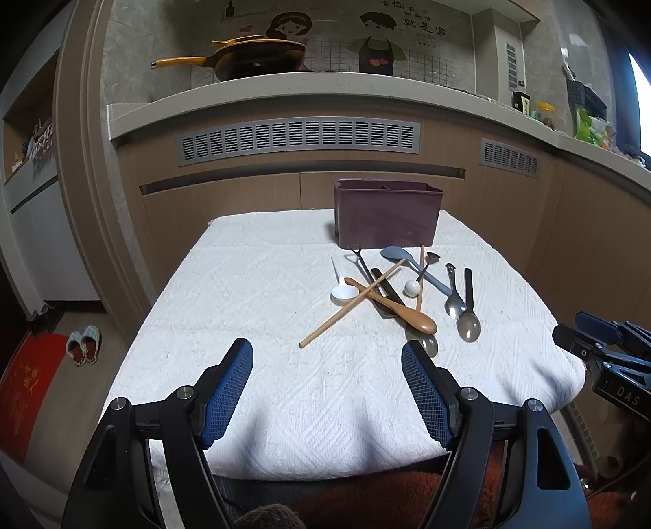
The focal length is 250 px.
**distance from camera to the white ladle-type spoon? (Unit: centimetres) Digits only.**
32.7

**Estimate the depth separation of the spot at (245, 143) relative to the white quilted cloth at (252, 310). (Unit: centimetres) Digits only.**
20.0

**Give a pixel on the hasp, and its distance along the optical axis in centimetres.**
not in view

